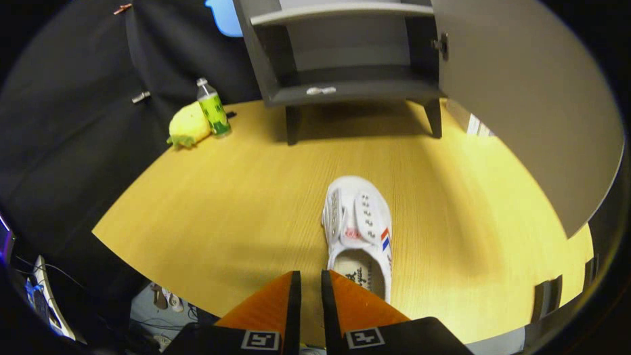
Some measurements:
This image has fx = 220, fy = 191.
Out of the wood-grain desk at x=249, y=199 and the shoe cabinet at x=344, y=29, which one is the farther away? Answer: the shoe cabinet
I want the one farther from the camera, the table at x=222, y=213 or the plush toy at x=188, y=126. Answer: the plush toy
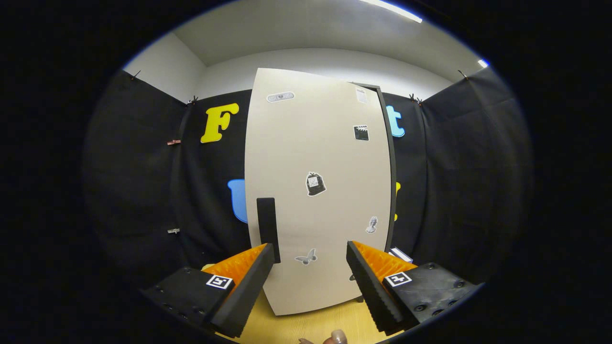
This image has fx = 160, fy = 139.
Out of the spot at pixel x=382, y=119 and the spot at pixel x=194, y=204, which one is the farther away? Answer: the spot at pixel x=194, y=204
I want the one farther from the camera, the spot at pixel x=426, y=112 or the spot at pixel x=238, y=266. Answer: the spot at pixel x=426, y=112
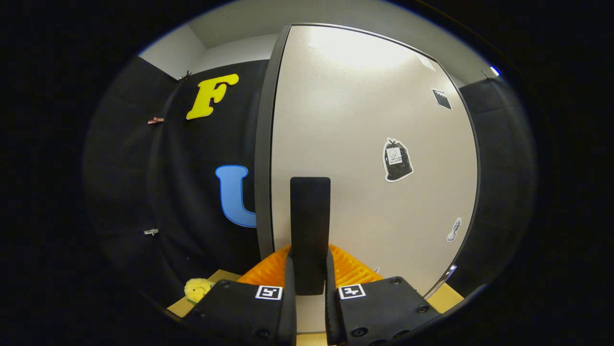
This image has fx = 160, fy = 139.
Out of the flat black upright handle at x=310, y=212 and the spot at pixel x=269, y=154, which one is the farther away? Answer: the spot at pixel x=269, y=154
I want the one farther from the camera, the shoe cabinet door at x=365, y=144 or the spot at pixel x=207, y=155. Answer: the spot at pixel x=207, y=155
